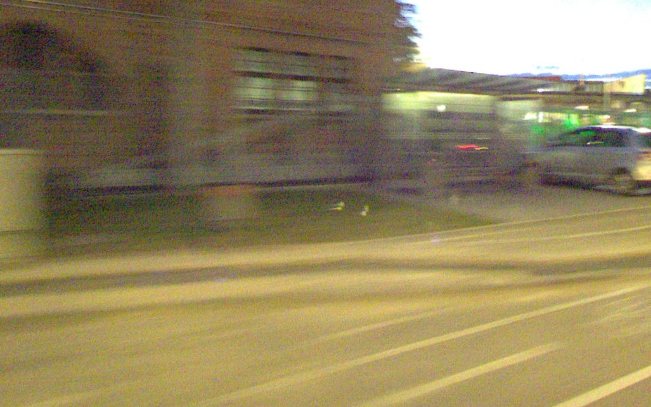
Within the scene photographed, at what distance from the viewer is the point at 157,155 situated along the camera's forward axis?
503 inches

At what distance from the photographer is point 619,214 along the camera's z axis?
433 inches

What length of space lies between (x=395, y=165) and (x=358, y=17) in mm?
3839

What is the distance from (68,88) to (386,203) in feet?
21.4

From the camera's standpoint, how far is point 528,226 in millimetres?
9721

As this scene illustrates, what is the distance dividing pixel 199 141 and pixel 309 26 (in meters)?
4.21

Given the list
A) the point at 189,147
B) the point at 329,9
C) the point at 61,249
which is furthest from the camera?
the point at 329,9

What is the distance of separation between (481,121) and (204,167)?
25.0 feet

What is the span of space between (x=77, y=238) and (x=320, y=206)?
3735 mm

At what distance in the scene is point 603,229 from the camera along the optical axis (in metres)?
9.49

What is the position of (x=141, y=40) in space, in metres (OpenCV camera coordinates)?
(-3.72, -3.22, 13.35)

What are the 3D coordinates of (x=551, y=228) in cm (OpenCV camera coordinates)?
(352, 40, 950)

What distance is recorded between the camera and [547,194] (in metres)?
13.4

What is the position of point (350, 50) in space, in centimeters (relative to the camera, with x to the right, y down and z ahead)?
(65, -381, 1613)

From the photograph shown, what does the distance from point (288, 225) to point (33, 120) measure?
6.17m

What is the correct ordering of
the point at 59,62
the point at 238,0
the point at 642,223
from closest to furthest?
the point at 642,223 → the point at 59,62 → the point at 238,0

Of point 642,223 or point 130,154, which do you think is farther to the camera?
point 130,154

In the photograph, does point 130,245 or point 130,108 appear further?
point 130,108

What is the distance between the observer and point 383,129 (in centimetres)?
1361

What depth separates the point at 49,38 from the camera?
41.6 ft

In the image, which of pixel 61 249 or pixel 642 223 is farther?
pixel 642 223

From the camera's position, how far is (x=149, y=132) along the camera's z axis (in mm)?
13487

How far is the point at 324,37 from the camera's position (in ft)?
51.4
